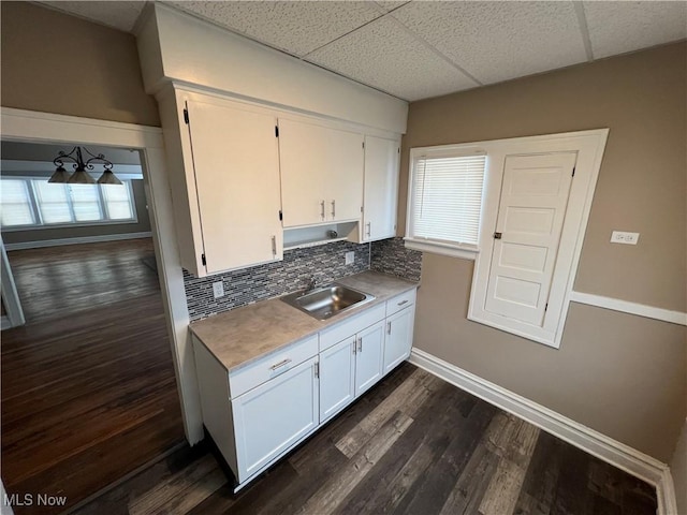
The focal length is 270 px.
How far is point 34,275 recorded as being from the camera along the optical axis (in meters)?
5.42

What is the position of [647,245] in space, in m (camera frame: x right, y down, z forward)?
(1.74, -0.07, 1.56)

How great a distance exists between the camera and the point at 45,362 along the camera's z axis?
9.28 feet

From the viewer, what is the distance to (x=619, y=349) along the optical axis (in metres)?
1.72

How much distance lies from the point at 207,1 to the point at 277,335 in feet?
5.28

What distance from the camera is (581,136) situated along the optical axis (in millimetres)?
1665

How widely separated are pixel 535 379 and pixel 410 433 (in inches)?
41.1

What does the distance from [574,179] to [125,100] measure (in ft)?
8.45

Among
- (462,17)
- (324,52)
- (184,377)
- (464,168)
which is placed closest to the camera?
(462,17)

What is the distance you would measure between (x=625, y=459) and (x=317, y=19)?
313cm

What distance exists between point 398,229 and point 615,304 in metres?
1.62

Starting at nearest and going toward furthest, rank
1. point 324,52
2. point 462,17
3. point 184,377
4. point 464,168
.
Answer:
1. point 462,17
2. point 324,52
3. point 184,377
4. point 464,168

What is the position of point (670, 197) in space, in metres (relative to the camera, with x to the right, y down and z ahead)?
(1.76, -0.32, 1.47)

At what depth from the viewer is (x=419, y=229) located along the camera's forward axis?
256cm

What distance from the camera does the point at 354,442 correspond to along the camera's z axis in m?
1.97

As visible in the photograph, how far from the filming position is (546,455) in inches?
74.6

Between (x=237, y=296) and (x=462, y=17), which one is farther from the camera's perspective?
(x=237, y=296)

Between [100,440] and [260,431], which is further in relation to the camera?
[100,440]

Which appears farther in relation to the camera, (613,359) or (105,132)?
(613,359)

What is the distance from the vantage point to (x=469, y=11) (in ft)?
3.70

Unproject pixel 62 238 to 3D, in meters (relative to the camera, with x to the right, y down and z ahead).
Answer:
(-8.26, -0.55, 8.03)

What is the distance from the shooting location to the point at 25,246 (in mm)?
7520

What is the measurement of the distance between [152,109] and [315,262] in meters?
1.51
